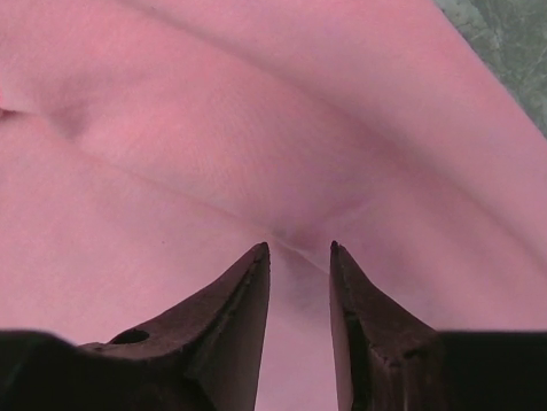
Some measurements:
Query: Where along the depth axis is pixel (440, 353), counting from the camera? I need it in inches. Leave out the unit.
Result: 1.3
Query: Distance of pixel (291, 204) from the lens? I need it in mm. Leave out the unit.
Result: 157
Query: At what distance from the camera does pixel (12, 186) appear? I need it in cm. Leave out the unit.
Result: 14.7
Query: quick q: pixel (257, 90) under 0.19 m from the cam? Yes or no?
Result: Yes
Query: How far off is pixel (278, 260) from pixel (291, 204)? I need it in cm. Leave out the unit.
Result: 2.5
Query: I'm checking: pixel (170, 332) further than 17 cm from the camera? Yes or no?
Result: No
